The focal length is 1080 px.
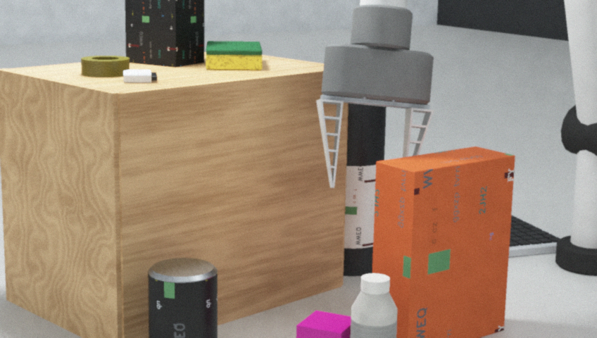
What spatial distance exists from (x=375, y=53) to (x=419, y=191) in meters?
0.174

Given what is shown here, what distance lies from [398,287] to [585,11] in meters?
0.481

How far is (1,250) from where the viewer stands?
1566 mm

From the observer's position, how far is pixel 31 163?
1.269m

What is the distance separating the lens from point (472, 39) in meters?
4.728

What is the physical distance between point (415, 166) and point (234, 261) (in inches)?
10.27

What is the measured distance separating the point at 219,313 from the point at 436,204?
300 mm

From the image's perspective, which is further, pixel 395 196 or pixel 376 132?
pixel 376 132

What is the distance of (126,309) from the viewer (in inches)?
46.68

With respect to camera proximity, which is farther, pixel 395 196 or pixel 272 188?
pixel 272 188

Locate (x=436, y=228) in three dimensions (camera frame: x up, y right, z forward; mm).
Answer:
(-65, 151, 1183)

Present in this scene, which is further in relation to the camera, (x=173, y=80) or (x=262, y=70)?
(x=262, y=70)

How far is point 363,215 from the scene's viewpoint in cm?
146.3

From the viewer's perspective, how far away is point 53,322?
128.5cm

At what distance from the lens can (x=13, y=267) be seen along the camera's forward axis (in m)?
1.335

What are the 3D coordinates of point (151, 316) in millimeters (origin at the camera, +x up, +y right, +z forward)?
(-157, -157, 1144)

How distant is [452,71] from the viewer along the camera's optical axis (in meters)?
3.652
